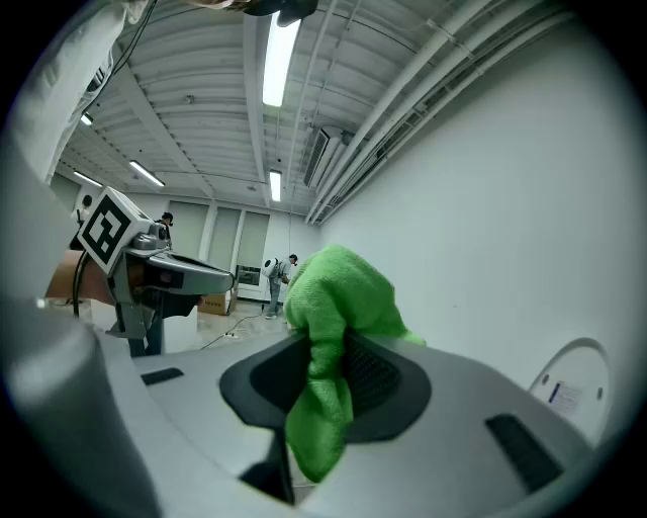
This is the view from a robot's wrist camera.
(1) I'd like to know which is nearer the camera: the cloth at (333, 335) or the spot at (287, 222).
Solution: the cloth at (333, 335)
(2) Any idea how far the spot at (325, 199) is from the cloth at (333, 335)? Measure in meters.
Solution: 3.00 meters
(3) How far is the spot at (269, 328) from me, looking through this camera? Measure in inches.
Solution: 97 inches
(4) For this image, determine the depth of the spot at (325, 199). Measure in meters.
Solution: 2.86 meters
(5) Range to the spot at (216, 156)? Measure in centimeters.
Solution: 206 centimeters
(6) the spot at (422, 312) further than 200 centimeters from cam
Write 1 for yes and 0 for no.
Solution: 0
